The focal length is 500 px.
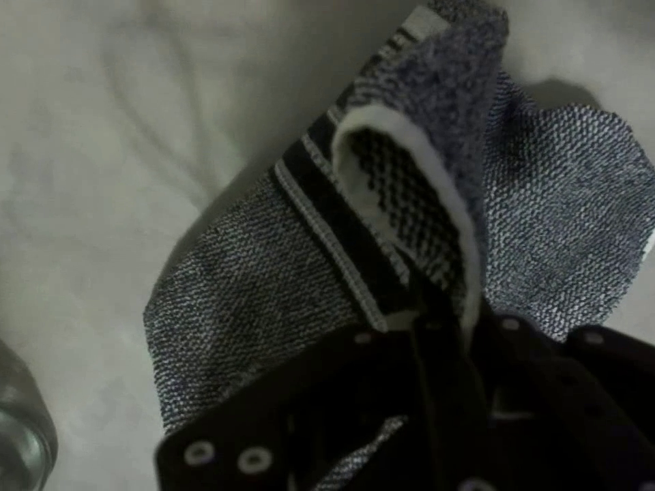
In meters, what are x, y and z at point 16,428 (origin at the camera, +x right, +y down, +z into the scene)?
(-0.198, 0.117, 0.331)

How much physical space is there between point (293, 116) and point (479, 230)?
0.616 feet

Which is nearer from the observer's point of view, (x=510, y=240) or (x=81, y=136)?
(x=510, y=240)

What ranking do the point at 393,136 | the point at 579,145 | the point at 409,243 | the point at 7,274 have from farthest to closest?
1. the point at 7,274
2. the point at 579,145
3. the point at 409,243
4. the point at 393,136

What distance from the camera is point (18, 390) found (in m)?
0.332

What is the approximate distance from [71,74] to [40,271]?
0.393ft

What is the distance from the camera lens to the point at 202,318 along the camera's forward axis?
0.274 meters

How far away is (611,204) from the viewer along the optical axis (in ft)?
0.858

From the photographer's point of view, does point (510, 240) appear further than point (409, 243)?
Yes

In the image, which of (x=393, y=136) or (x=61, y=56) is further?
(x=61, y=56)

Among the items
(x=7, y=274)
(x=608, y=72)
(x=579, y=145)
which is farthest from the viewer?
(x=7, y=274)

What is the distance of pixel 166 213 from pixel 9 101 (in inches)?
4.22

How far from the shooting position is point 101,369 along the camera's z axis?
0.327 m

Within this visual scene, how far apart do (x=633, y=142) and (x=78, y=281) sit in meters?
0.331

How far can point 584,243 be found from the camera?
265mm

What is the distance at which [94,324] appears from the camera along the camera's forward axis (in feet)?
1.059

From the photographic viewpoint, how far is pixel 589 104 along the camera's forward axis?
29.1cm

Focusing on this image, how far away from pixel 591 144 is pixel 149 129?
24.8 cm

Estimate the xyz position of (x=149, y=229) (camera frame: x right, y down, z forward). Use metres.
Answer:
(-0.108, -0.010, 0.311)

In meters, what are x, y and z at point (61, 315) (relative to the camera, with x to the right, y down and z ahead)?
(-0.165, 0.044, 0.322)

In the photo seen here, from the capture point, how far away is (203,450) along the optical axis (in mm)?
86

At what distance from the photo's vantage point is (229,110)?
0.979 ft

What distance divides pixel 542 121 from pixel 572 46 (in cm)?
6.4
